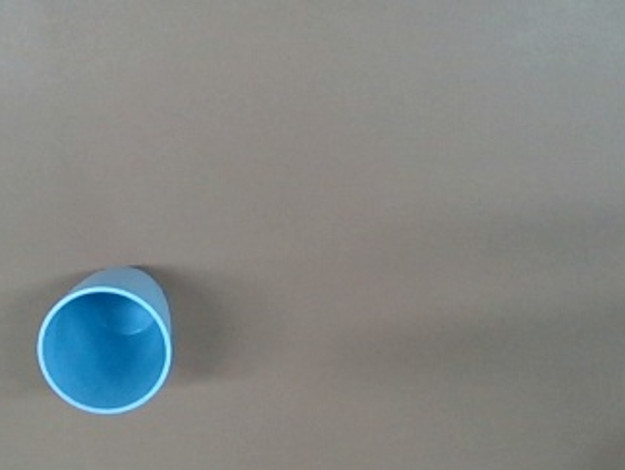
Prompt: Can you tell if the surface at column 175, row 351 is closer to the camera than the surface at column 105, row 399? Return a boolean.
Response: False

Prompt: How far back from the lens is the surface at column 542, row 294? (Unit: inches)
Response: About 22.1 in.

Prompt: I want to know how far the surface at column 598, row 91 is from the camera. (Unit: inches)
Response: About 21.1 in.

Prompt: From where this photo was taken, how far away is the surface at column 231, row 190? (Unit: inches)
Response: About 20.4 in.

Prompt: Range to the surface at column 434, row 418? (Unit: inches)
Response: About 22.5 in.

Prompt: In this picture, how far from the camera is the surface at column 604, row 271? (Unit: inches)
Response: About 22.1 in.

